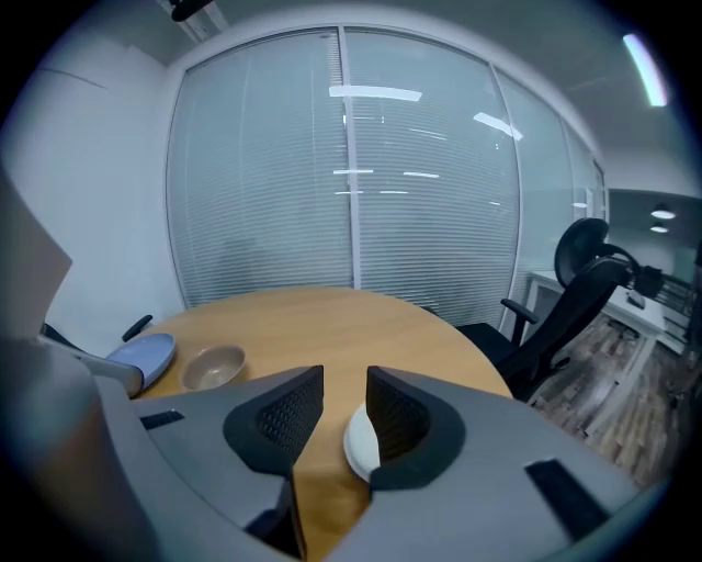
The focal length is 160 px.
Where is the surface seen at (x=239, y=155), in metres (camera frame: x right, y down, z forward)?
(-0.530, -0.623, 0.593)

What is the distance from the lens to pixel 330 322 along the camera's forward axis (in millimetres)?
402

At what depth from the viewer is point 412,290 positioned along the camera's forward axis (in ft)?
2.69

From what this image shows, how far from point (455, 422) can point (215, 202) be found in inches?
40.94

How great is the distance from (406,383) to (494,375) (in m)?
0.26

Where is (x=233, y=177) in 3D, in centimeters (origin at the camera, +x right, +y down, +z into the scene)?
(-56.3, -51.8, 62.2)

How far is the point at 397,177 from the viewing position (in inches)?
26.25

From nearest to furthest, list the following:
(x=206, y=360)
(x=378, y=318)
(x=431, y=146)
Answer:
(x=206, y=360), (x=378, y=318), (x=431, y=146)

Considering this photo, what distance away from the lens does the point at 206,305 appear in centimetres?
52.4

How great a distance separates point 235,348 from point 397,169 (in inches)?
34.07

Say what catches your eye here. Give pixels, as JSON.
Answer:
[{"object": "white dish", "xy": [359, 439]}]

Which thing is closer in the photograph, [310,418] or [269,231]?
[310,418]

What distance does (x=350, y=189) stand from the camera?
0.68 meters

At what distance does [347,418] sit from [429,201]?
2.839 feet

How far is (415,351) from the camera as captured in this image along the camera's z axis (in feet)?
0.92

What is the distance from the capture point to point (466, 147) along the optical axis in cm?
61.9

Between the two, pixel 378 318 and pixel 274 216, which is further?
pixel 274 216

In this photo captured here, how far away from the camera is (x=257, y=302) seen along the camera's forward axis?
0.54 metres
